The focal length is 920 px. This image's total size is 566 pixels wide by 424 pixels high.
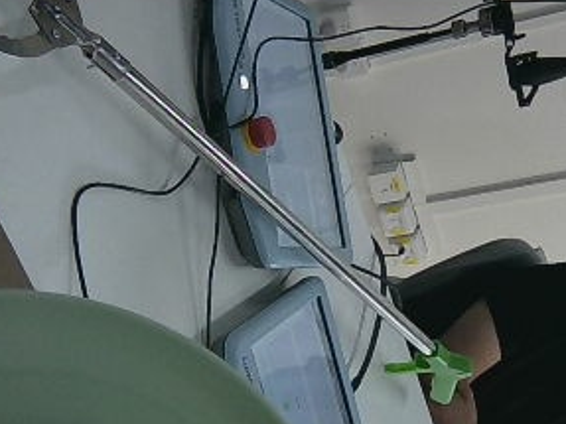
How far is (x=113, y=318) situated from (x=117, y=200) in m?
0.54

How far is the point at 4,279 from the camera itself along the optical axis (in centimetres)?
46.4

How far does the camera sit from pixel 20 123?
654 millimetres

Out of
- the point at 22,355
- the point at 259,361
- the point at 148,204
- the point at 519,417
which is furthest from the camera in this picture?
the point at 519,417

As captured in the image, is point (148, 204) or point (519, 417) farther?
point (519, 417)

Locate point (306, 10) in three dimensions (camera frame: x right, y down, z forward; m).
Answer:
(0.028, -0.224, 1.051)

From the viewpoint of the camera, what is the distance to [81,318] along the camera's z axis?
0.20 meters

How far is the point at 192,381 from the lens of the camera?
19.9 cm

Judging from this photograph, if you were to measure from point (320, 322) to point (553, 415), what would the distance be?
0.62 meters

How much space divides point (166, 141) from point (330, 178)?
0.27 meters

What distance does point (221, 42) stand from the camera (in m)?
0.86

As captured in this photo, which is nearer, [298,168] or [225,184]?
[225,184]

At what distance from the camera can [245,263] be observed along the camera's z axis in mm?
888

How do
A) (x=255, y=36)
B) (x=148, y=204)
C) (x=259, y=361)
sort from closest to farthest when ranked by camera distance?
(x=148, y=204) < (x=259, y=361) < (x=255, y=36)

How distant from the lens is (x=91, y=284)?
0.69 metres

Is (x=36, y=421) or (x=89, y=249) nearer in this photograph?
(x=36, y=421)

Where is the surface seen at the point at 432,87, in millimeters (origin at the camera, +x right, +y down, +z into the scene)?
(390, -323, 2391)

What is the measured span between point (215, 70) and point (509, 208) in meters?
1.75

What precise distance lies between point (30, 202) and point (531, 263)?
1.10m

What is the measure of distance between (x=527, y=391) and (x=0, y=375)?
1.31 m

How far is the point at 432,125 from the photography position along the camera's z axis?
2.44 m

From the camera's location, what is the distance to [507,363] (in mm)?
1427

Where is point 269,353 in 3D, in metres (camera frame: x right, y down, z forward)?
(-0.013, 0.132, 0.849)
